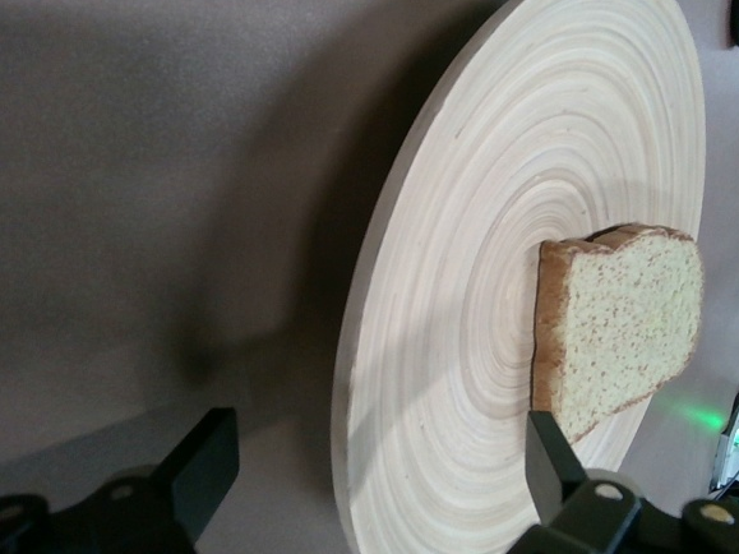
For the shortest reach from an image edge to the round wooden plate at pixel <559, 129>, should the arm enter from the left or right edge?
right

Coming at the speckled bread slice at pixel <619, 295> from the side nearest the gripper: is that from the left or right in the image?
left

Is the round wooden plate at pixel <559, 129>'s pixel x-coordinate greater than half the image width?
yes

